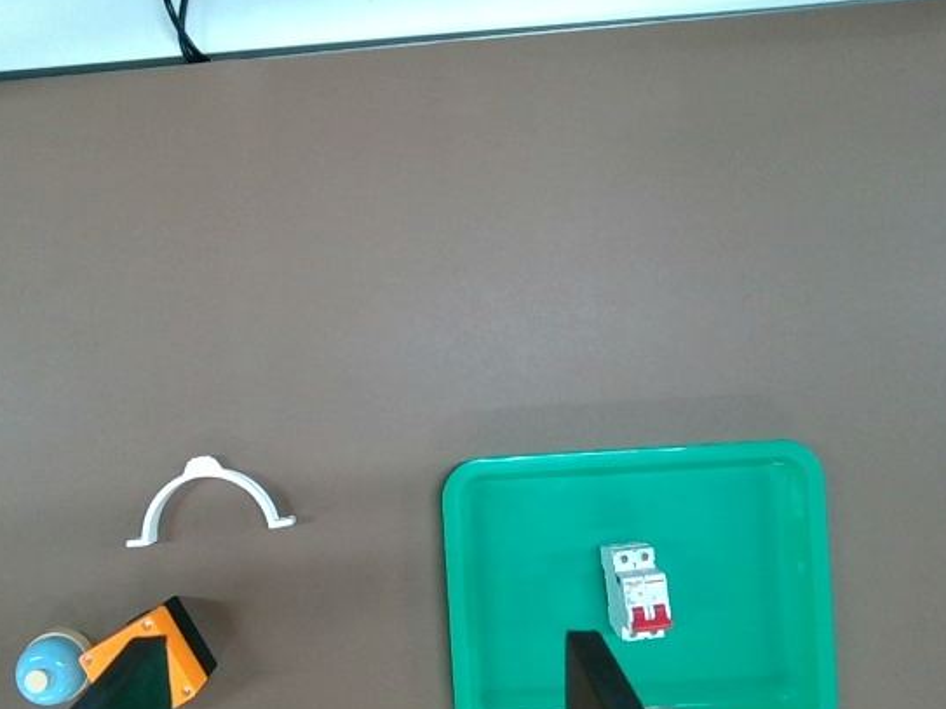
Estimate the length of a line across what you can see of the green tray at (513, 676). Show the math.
True size ≈ 33.3 cm
Opposite edges: (448, 612), (831, 589)
Apparent size = √((831 - 448)² + (612 - 589)²) = 384 px
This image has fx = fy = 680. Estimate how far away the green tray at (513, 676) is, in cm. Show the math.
Depth = focal length × true size / apparent size = 680 × 33.3 / 384 = 59.0 cm
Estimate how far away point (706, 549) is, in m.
0.609
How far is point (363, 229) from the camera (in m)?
0.618
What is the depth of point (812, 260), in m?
0.608
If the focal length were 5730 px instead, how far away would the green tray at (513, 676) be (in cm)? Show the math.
Depth = focal length × true size / apparent size = 5730 × 33.3 / 384 = 496.9 cm
